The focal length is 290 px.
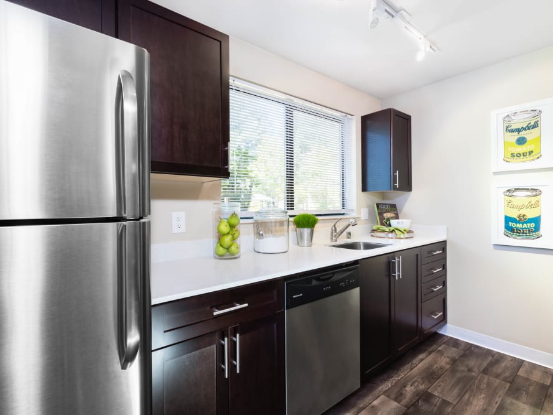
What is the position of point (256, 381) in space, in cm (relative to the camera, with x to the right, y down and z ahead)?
(-9, 79, 130)

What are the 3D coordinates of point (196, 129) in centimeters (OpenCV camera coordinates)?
(-40, -38, 141)

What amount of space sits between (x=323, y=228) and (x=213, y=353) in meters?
1.66

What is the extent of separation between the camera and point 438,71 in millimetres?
2567

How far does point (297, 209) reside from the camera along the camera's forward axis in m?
2.48

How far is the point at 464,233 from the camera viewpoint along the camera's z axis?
8.67 feet

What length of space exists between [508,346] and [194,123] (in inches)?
116

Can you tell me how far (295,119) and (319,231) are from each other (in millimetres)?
1006

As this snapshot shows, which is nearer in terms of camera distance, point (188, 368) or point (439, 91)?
point (188, 368)

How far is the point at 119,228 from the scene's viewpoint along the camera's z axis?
73 centimetres

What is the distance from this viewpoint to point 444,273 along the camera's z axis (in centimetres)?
274

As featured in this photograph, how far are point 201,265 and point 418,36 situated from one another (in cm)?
201

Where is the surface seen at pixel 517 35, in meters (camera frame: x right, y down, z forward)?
(1.68, -1.20, 2.03)

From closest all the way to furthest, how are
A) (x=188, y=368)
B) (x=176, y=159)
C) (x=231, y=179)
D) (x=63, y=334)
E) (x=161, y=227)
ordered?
(x=63, y=334)
(x=188, y=368)
(x=176, y=159)
(x=161, y=227)
(x=231, y=179)

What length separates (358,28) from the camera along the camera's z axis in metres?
1.89

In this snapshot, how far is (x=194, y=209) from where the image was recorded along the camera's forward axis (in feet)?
5.98

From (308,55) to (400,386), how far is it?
97.6 inches

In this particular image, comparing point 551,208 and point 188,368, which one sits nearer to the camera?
point 188,368

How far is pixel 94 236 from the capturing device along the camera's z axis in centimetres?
69

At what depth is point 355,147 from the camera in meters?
2.95

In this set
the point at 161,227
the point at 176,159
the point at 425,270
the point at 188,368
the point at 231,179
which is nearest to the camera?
the point at 188,368

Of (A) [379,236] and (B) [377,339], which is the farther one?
(A) [379,236]

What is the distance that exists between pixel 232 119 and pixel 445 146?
2051 millimetres
